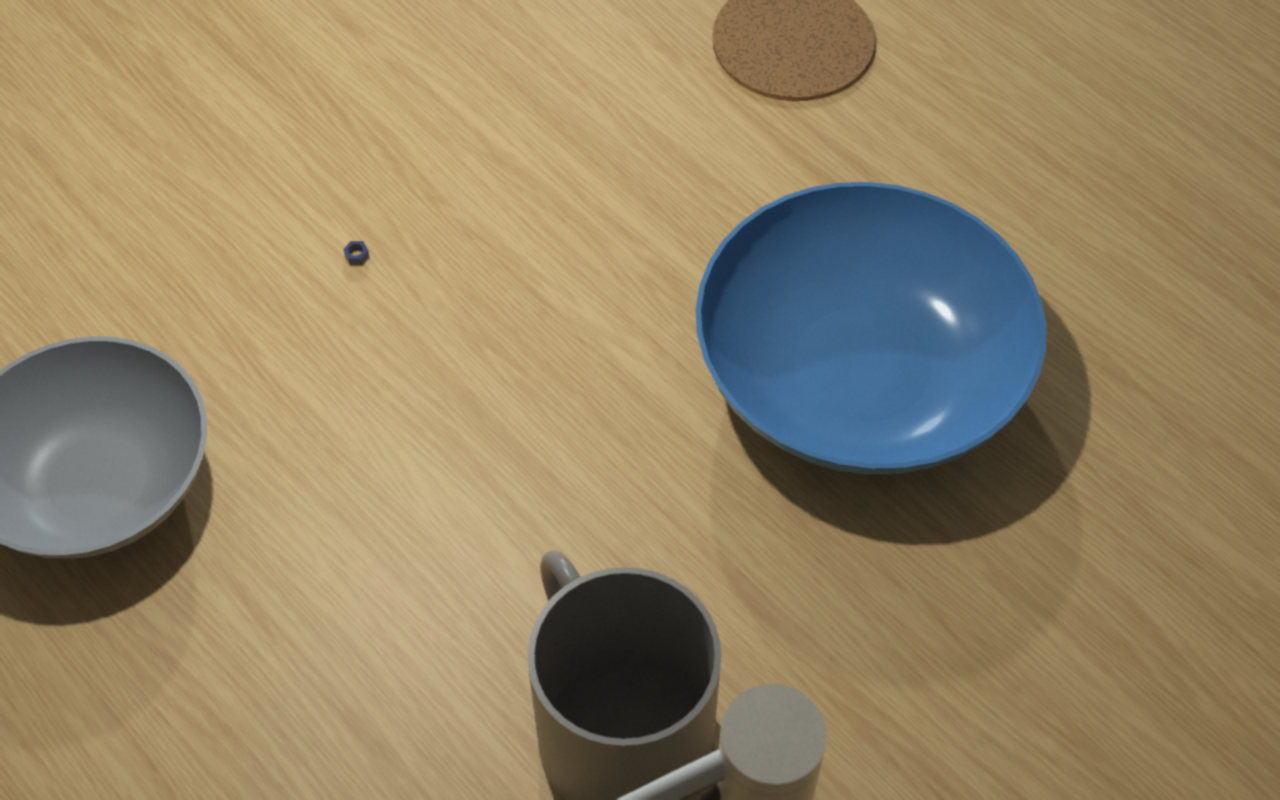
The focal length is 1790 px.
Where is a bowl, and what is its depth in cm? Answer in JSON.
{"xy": [870, 327], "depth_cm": 102.0}
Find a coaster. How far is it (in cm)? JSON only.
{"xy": [793, 46], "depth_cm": 113.8}
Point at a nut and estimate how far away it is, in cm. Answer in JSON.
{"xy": [356, 247], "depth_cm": 105.2}
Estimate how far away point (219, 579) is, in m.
0.939
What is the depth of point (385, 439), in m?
0.985
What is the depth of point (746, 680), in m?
0.907
